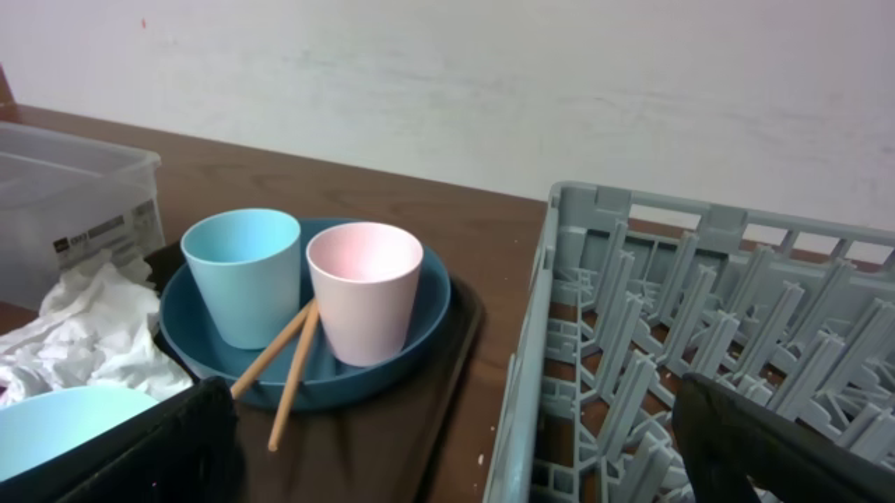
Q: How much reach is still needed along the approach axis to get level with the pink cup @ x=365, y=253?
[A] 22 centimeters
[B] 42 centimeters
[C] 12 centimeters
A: A
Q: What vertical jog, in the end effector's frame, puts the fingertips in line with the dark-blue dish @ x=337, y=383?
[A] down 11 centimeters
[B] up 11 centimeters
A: A
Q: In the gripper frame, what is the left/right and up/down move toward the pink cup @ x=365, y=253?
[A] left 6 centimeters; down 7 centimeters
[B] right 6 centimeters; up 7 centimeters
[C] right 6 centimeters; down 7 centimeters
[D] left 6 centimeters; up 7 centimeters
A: A
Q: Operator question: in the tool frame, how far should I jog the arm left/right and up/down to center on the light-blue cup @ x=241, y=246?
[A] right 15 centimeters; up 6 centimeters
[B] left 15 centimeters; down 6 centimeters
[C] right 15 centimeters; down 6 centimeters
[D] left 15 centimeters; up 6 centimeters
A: B
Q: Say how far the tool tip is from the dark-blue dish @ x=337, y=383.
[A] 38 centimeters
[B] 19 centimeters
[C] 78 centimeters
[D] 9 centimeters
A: B
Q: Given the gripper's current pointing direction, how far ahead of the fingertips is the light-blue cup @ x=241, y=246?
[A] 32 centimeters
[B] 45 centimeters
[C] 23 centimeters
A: C
